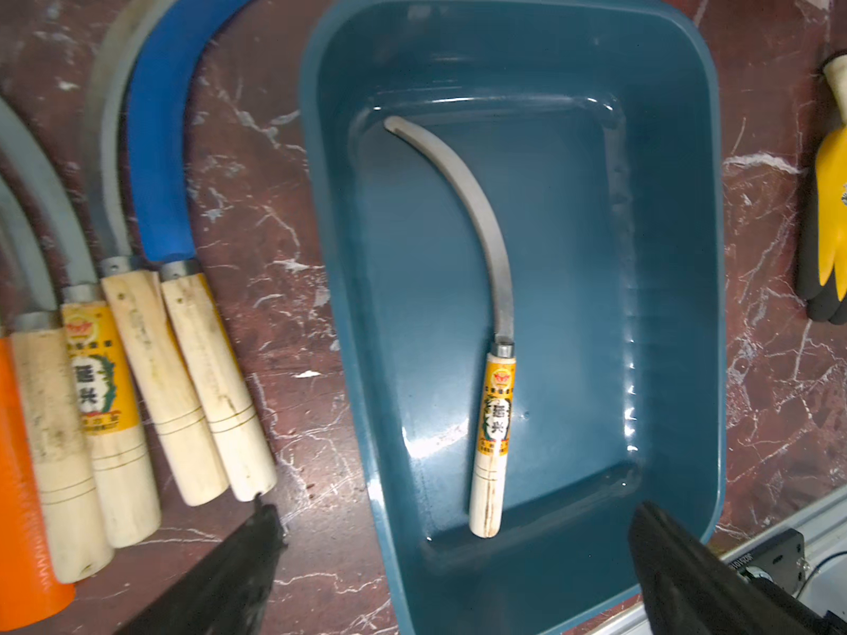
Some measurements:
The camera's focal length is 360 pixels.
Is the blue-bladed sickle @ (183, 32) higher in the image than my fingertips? Yes.
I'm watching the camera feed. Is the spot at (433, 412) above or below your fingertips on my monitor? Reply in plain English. The spot at (433, 412) appears above the fingertips in the image.
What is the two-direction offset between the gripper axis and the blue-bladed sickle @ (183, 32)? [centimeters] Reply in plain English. In the gripper's own frame, pointing the fingers straight at the blue-bladed sickle @ (183, 32) calls for a shift of 14.9 cm left and 13.0 cm up.
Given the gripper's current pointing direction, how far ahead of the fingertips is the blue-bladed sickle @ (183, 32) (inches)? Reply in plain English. The fingertips would draw even with the blue-bladed sickle @ (183, 32) after a forward move of 7.0 in.
